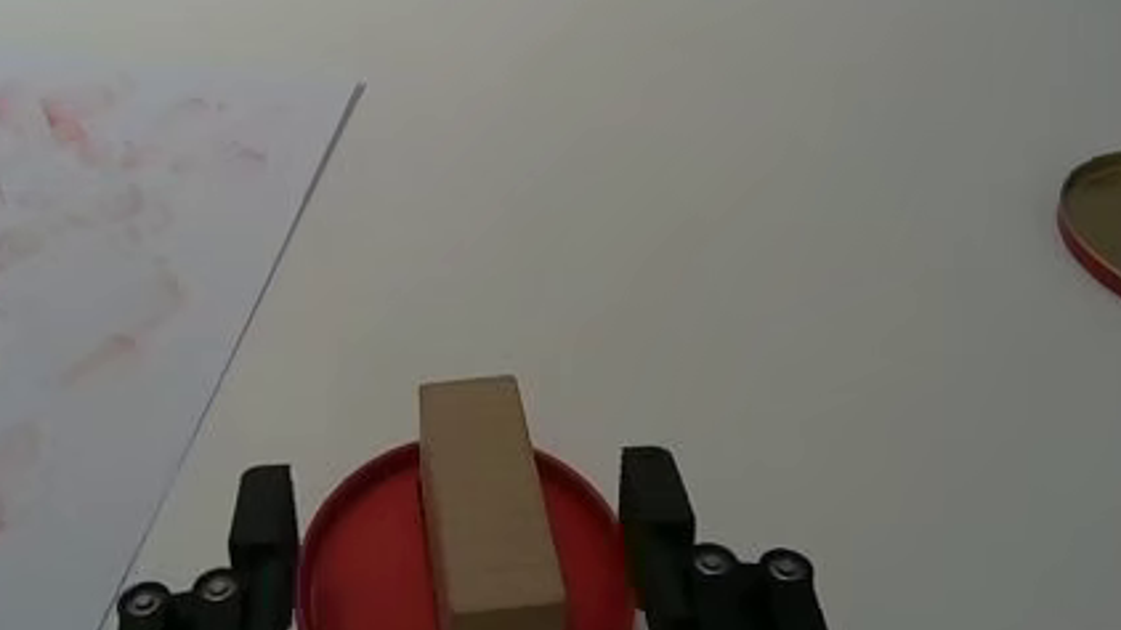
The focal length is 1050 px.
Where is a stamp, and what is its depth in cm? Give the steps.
Pixel: (487, 554)
Edge pixels: (429, 547), (550, 529)
Apparent span = √((550 - 429)² + (547 - 529)²) = 122 px
Actual span ≈ 1.9 cm
Distance from the camera = focal length · actual span / apparent span = 1050 · 1.9 / 122 = 16.4 cm
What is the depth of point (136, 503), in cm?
22.4
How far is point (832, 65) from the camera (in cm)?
33.1
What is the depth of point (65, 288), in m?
0.271
